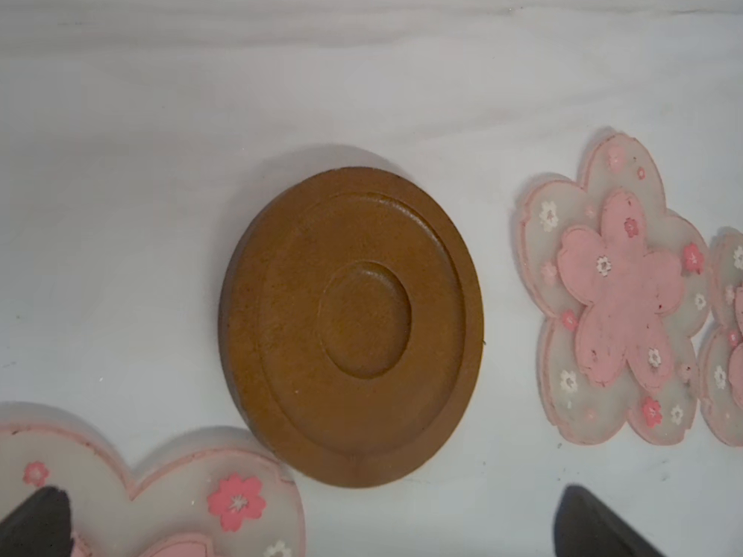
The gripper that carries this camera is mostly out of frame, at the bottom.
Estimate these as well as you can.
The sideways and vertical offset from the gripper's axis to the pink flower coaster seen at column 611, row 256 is 16 cm right and 4 cm down.
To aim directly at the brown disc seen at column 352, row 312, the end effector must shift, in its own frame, down.
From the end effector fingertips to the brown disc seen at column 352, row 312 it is 10 cm.
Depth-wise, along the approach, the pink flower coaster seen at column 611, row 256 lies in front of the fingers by 17 cm.
